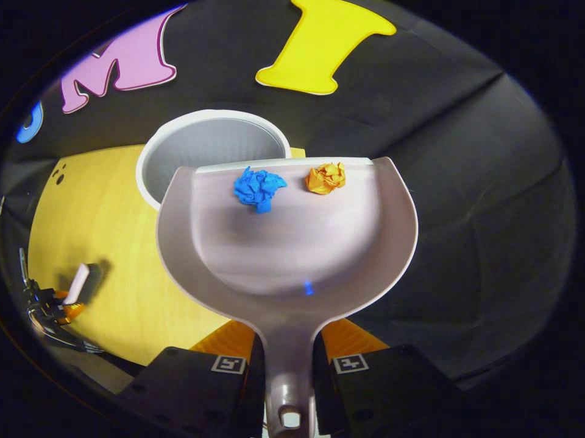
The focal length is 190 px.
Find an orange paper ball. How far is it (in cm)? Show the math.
Position in the image: (325, 177)
Opposite edges: (305, 181), (345, 176)
Apparent size = sqrt((345 - 305)^2 + (181 - 176)^2) = 40 px
Actual size: about 3.6 cm
Distance from the camera = focal length * actual size / apparent size = 190 * 3.6 / 40 = 17.1 cm
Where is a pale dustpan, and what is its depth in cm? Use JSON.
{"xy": [292, 255], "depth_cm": 16.2}
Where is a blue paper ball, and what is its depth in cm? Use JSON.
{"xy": [258, 188], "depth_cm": 16.5}
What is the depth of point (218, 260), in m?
0.16
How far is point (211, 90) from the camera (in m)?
0.20
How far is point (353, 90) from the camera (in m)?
0.21
